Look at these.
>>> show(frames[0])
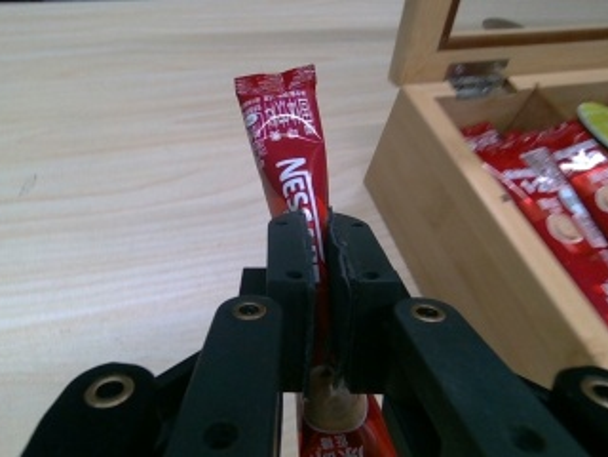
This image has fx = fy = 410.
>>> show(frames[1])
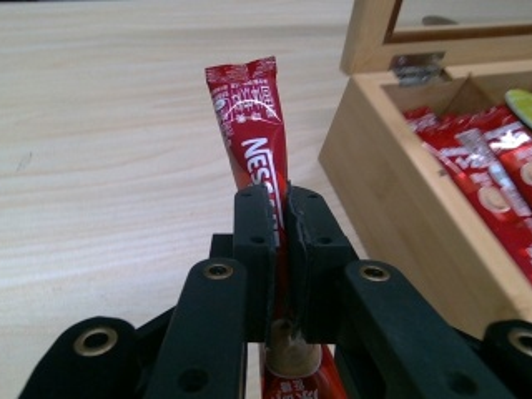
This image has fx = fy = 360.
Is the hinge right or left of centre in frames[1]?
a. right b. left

a

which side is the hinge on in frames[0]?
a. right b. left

a

